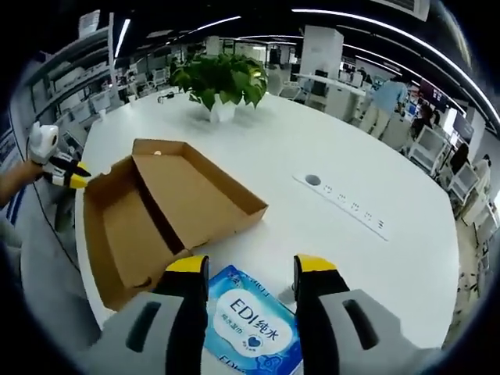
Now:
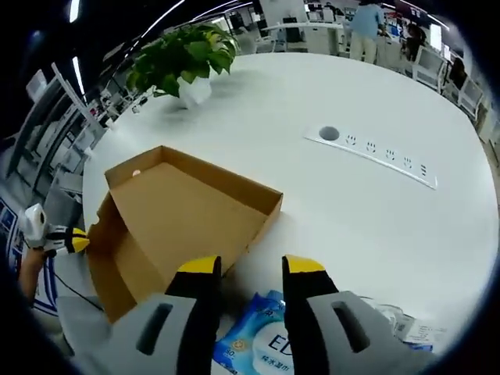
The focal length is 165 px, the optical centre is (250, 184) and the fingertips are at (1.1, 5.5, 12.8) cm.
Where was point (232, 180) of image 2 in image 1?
[232, 185]
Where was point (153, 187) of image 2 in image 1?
[170, 169]
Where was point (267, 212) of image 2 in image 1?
[249, 213]
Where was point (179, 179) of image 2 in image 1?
[191, 172]
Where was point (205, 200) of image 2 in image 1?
[209, 193]
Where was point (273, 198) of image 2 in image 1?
[259, 206]
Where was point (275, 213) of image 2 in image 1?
[256, 217]
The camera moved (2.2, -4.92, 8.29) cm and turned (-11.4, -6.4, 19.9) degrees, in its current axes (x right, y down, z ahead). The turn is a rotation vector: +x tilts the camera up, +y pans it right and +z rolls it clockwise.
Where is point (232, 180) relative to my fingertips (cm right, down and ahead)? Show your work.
In image 1: (232, 185)
Lens distortion: small
Without the rotation = (232, 185) rotated by (11.4, 6.4, -19.9) degrees = (246, 155)
Parallax in y = 155 − 180 = -25 px
Pixels from centre = 155 − 184 = -29 px
Depth = (focal length × move down − pixels from centre × move ahead) / parallax = (165 × (-4.92) − (-29) × 8.29) / (-25) = (-811.8 − (-240.41)) / (-25) = -571.39 / (-25) = 22.9 cm
Right of the camera = (x − centre x) × depth / focal length = (232 − 250) × 22.9 / 165 = -2.5 cm
Down from the camera = (y − centre y) × depth / focal length = (180 − 184) × 22.9 / 165 = -0.6 cm
Offset = (right, down, depth) − fingertips = (-2.5, -0.6, 22.9) − (1.1, 5.5, 12.8) = (-3.6, -6.1, 10.1) cm
Between the fingers? no
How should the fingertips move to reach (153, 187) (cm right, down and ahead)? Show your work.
In image 1: (170, 169)
Lens distortion: too large to triangulate
Depth by eye ≈ 26.0 cm
Right of the camera ≈ -17.5 cm
Down from the camera ≈ 0.6 cm
Offset = (right, down, depth) − fingertips = (-17.5, 0.6, 26.0) − (1.1, 5.5, 12.8) = (-18.6, -4.9, 13.2) cm
Between the fingers? no
